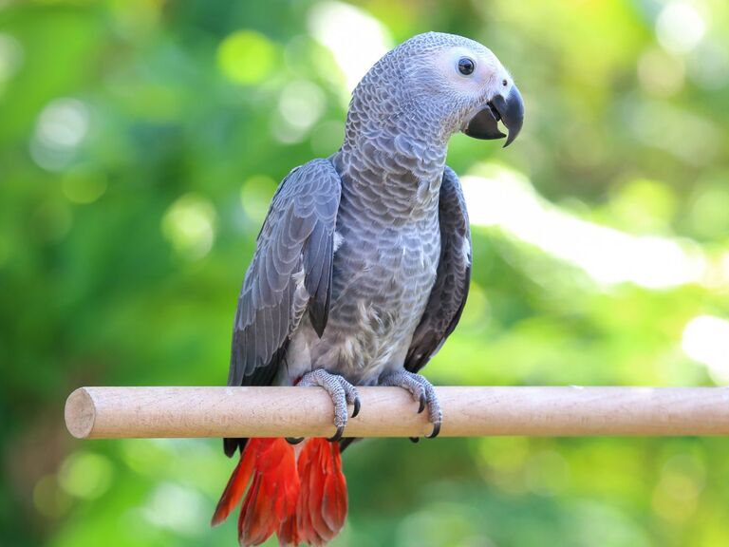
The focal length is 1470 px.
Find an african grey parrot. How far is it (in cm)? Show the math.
Location: (360, 270)
Edges: (252, 542), (457, 36)
Size in the image = sqrt((457 - 252)**2 + (542 - 36)**2) = 546 px
True size ~ 32.0 cm
Depth = focal length * true size / size in the image = 1470 * 32.0 / 546 = 86.2 cm
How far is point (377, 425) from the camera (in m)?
0.84
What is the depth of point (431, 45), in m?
0.84
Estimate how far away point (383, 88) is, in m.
0.85
